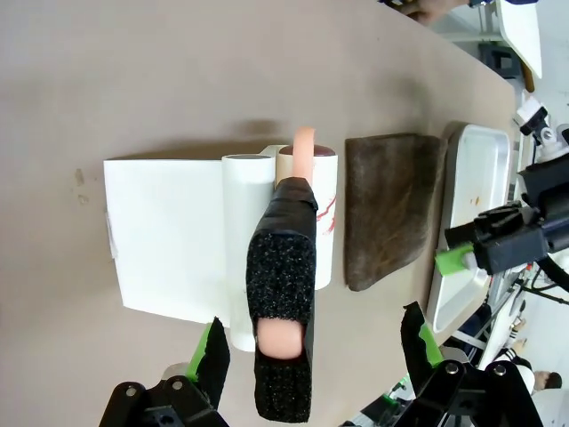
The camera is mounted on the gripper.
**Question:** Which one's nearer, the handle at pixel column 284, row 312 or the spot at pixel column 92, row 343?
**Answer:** handle at pixel column 284, row 312

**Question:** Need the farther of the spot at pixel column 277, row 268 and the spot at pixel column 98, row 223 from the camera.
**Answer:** spot at pixel column 98, row 223

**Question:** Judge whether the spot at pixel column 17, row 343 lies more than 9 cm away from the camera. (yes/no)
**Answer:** Yes

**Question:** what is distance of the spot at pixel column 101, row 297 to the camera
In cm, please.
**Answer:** 19.7

